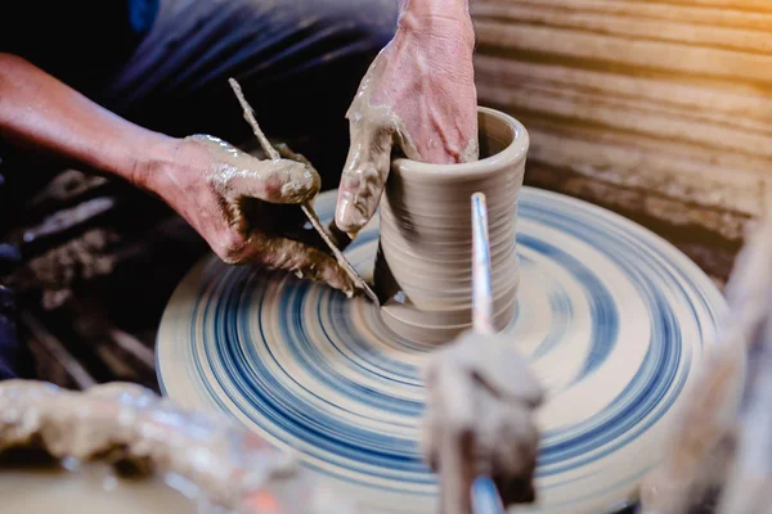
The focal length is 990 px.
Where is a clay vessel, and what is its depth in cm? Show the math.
Pixel: (447, 235)
Edge pixels: (408, 338), (501, 115)
Apparent size = sqrt((501 - 408)^2 + (338 - 115)^2) = 242 px
Real size ≈ 16.0 cm
Distance = focal length * real size / apparent size = 990 * 16.0 / 242 = 65.5 cm
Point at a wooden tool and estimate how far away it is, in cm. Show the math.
Pixel: (303, 207)
Edge pixels: (228, 81), (375, 302)
Apparent size = sqrt((375 - 228)^2 + (302 - 81)^2) = 265 px
Real size ≈ 18.0 cm
Distance = focal length * real size / apparent size = 990 * 18.0 / 265 = 67.2 cm
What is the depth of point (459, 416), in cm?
41.2
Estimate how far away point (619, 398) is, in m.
0.642
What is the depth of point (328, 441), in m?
0.621
